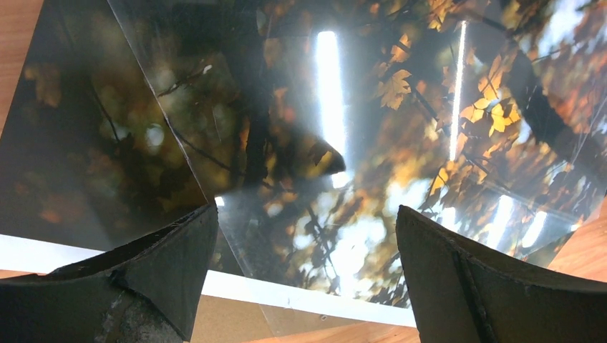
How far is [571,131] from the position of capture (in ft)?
0.733

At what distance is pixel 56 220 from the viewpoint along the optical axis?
12.9 centimetres

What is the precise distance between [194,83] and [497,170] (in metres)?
0.200

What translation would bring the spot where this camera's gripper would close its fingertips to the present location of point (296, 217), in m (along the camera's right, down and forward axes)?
(-0.006, 0.007, 0.024)

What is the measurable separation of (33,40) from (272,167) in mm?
101

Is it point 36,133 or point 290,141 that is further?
point 290,141

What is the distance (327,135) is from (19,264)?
0.149 meters

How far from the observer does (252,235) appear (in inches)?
6.60

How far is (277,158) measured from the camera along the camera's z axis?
0.155 metres

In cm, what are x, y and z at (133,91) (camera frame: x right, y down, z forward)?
(-6.9, -3.3, 12.1)

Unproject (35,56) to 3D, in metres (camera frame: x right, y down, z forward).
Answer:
(-0.095, -0.041, 0.107)

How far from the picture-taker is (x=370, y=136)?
0.168 m

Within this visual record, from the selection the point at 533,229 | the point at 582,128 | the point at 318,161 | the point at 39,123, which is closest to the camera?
the point at 39,123

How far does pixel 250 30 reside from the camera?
12.8 cm

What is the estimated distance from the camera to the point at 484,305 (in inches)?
2.97

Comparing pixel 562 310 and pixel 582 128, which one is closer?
pixel 562 310

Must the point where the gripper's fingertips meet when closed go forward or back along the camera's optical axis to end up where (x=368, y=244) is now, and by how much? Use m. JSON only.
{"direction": "forward", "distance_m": 0.050}

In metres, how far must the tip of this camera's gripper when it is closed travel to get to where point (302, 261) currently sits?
0.051

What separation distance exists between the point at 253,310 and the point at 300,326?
1.56 inches

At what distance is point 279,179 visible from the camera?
16.0 centimetres

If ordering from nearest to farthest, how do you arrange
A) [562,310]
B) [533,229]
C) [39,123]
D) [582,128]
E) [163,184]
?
[562,310] < [39,123] < [163,184] < [582,128] < [533,229]

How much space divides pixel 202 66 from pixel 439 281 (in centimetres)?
12.0

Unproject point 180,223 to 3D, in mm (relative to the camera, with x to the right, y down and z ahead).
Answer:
(-48, 18, 114)

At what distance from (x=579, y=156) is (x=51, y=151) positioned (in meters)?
0.335

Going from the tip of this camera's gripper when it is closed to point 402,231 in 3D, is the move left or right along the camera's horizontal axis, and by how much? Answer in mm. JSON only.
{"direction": "right", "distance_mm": 43}

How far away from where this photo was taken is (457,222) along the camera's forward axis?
0.221 metres
